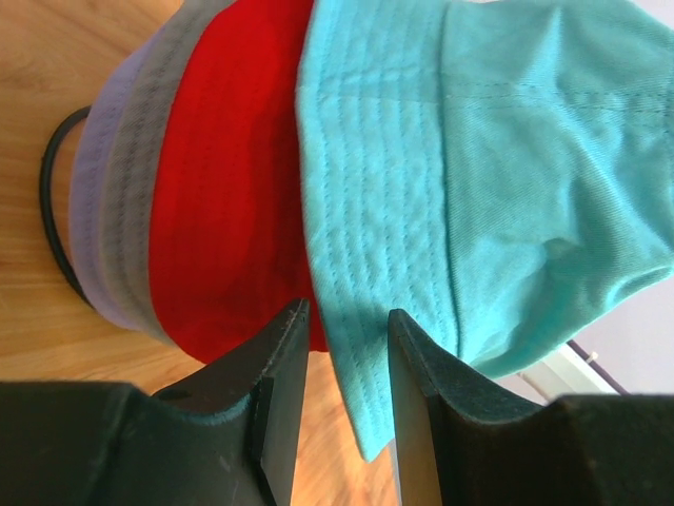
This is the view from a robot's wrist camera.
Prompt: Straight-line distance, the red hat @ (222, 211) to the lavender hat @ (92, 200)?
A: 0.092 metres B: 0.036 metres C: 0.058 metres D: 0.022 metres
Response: C

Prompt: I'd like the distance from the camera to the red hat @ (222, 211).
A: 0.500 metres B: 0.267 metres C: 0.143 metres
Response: C

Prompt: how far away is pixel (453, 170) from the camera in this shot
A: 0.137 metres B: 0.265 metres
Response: A

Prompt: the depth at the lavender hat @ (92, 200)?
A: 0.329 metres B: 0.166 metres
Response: B

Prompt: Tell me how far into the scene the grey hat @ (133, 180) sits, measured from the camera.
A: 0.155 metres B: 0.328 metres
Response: A

